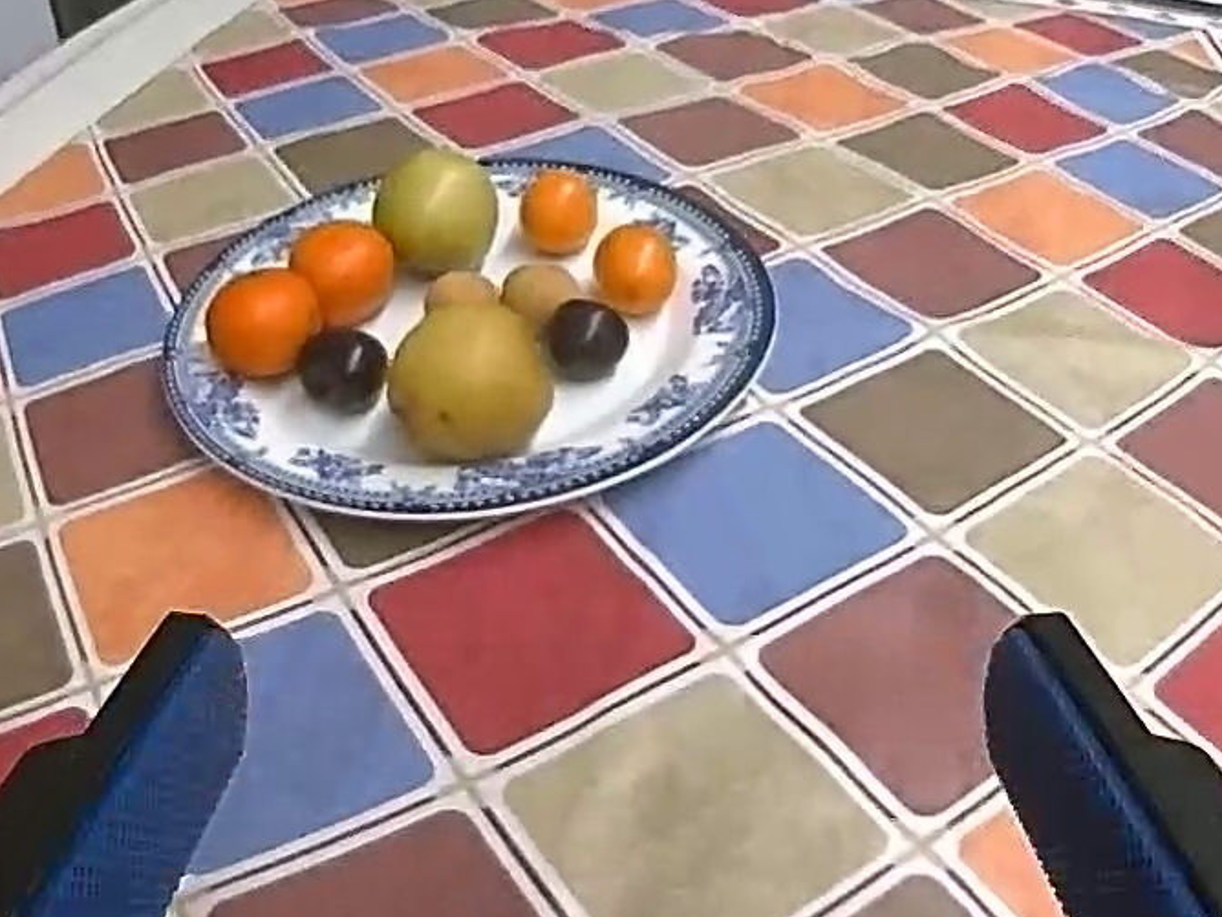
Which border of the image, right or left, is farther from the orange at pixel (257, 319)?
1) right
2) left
1

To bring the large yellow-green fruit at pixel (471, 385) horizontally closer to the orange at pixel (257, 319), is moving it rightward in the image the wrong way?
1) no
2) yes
2

